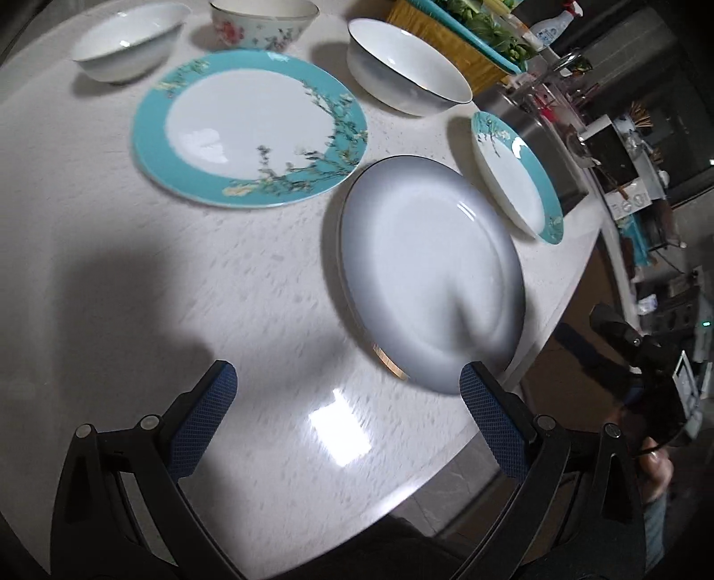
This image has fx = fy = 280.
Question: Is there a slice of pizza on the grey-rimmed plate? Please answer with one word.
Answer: No

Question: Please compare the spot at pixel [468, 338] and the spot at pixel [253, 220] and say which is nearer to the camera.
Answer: It looks like the spot at pixel [253, 220] is nearer.

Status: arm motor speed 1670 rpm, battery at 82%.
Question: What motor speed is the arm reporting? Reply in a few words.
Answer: 1670 rpm

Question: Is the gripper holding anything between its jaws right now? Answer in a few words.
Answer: No, the jaws are empty

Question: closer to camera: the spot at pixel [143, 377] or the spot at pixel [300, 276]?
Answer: The spot at pixel [143, 377] is the nearer one.

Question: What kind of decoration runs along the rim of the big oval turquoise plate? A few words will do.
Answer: Branches with leaves and blossoms

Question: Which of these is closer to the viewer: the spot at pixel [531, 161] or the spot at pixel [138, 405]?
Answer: The closer one is the spot at pixel [138, 405].

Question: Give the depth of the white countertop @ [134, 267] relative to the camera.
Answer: I'd estimate 0.170 meters.

